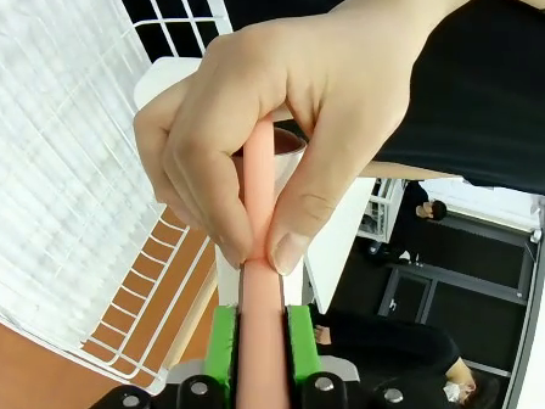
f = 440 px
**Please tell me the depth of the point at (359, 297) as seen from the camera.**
517.7 centimetres

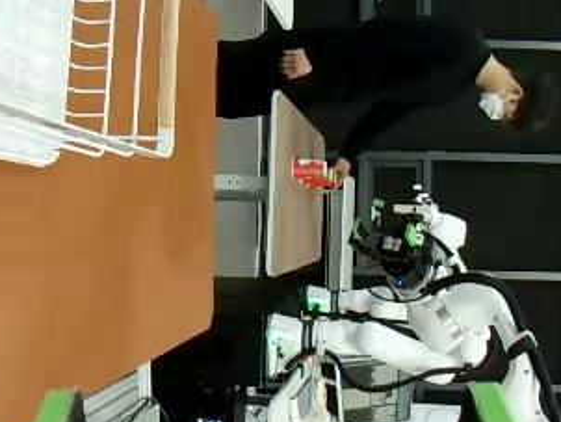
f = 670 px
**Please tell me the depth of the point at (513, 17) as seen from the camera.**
468.3 centimetres

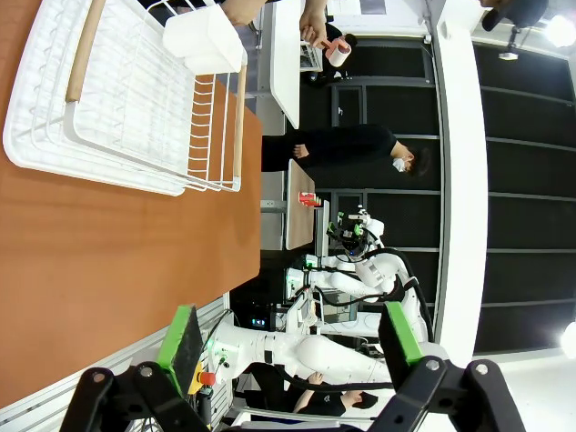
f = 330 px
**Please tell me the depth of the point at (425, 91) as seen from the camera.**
452.6 centimetres

